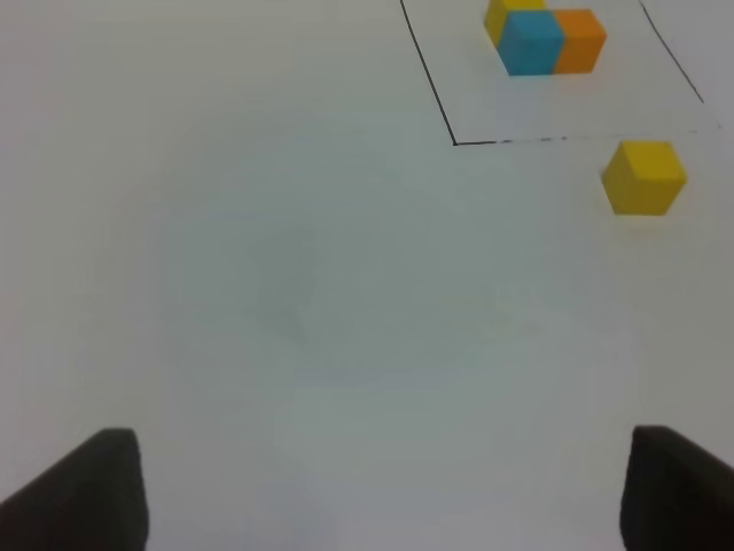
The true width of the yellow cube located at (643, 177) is 5.9 centimeters.
